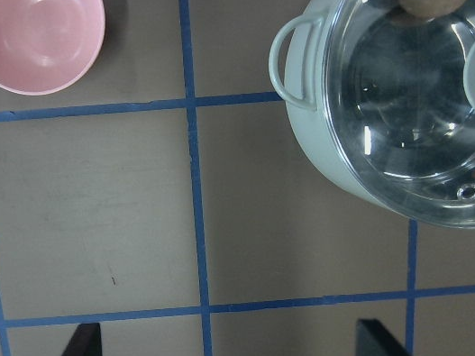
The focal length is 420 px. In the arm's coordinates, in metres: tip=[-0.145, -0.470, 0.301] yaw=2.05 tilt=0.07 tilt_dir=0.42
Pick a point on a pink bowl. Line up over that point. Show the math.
Pink bowl: pixel (31, 21)
Where the gripper would land: (205, 184)
Error right in the picture ≈ -0.173 m
Error up in the picture ≈ 0.169 m
Picture right, in the arm's axes = (cos(yaw), sin(yaw)) = (cos(2.05), sin(2.05)) = (-0.461, 0.887)
Picture up, in the arm's axes = (-sin(yaw), cos(yaw)) = (-0.887, -0.461)
Move = error right × picture right + error up × picture up = -0.173 × (-0.461, 0.887) + 0.169 × (-0.887, -0.461) = (-0.070, -0.231) m
Goal = tip + move = (-0.145, -0.470) + (-0.070, -0.231) = (-0.215, -0.701) m
Length of the move = √((-0.070)² + (-0.231)²) = 0.241 m
Lined up before moving (within 0.02 m)? 0.241 ≥ 0.02, so no
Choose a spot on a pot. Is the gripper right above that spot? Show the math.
Pot: pixel (377, 86)
Where the gripper would land: (205, 184)
Error right in the picture ≈ 0.164 m
Error up in the picture ≈ 0.102 m
Picture right, in the arm's axes = (cos(yaw), sin(yaw)) = (cos(2.05), sin(2.05)) = (-0.461, 0.887)
Picture up, in the arm's axes = (-sin(yaw), cos(yaw)) = (-0.887, -0.461)
Move = error right × picture right + error up × picture up = 0.164 × (-0.461, 0.887) + 0.102 × (-0.887, -0.461) = (-0.166, 0.098) m
Goal = tip + move = (-0.145, -0.470) + (-0.166, 0.098) = (-0.311, -0.372) m
Length of the move = √((-0.166)² + 0.098²) = 0.193 m
Lined up (within 0.02 m)? 0.193 ≥ 0.02, so no
